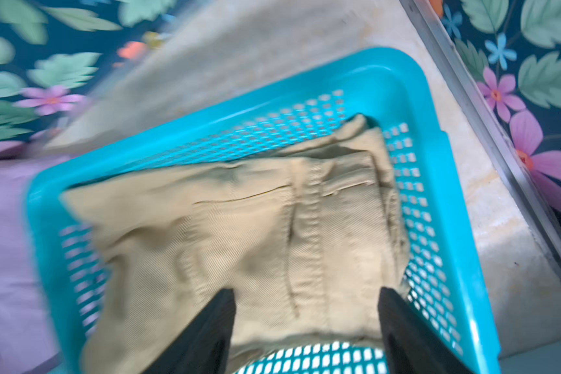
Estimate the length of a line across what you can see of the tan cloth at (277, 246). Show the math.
Actual size ≈ 27.8 cm
Edge pixels: (109, 281), (400, 221)
Size in the image = √((400 - 109)² + (281 - 221)²) = 297 px
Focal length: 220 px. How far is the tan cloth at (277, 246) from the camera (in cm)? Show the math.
Distance from the camera = focal length · actual size / size in the image = 220 · 27.8 / 297 = 20.6 cm
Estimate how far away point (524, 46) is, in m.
0.201
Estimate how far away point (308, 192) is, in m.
0.213
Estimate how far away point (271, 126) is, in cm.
18.6
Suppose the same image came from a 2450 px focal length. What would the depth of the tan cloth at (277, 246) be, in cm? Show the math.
Distance from the camera = focal length · actual size / size in the image = 2450 · 27.8 / 297 = 229.3 cm
